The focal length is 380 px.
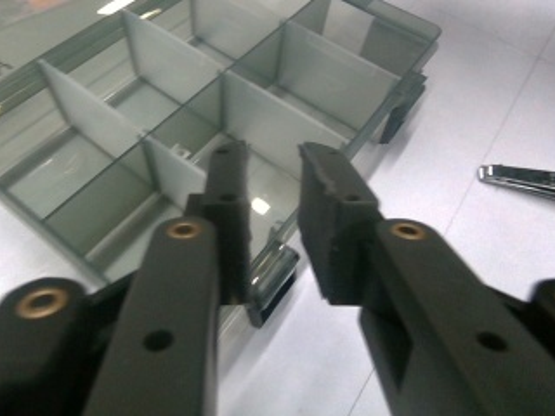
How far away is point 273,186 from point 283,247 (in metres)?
0.06

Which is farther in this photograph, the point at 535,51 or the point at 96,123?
the point at 535,51

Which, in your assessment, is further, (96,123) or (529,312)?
(96,123)

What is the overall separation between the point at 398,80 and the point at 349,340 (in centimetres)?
11.6

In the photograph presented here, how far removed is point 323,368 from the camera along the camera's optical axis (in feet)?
0.49

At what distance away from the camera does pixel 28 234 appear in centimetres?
15.7

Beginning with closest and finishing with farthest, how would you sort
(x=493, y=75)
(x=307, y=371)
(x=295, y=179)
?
(x=307, y=371) < (x=295, y=179) < (x=493, y=75)

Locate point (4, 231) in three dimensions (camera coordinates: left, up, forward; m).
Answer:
(0.120, -0.010, 0.156)

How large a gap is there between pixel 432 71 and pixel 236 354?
210 mm

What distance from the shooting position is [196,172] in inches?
5.33

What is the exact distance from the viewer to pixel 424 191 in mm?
199

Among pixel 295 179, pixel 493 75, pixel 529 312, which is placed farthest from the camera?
pixel 493 75

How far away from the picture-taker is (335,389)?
146mm

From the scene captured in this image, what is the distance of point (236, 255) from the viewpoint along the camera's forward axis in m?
0.09

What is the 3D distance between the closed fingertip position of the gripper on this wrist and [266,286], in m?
0.04

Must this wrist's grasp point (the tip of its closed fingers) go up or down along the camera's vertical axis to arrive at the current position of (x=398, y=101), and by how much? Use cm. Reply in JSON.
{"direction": "up", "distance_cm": 4.4}

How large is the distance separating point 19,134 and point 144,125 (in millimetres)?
62

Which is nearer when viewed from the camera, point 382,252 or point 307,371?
point 382,252

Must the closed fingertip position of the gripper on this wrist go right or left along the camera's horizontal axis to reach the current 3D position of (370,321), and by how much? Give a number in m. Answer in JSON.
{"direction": "right", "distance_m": 0.023}

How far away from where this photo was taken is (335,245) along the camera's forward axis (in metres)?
0.09

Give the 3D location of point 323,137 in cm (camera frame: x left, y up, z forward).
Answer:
(-1.9, 2.9, 15.7)

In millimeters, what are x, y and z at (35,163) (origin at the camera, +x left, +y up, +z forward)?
(118, 22, 174)

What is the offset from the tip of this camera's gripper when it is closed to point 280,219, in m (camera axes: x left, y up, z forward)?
(-0.004, -0.010, 0.071)

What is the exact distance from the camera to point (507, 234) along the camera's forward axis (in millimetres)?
193

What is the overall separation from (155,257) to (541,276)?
188 mm

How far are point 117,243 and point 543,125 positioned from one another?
0.822 feet

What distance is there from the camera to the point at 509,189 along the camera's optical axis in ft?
0.68
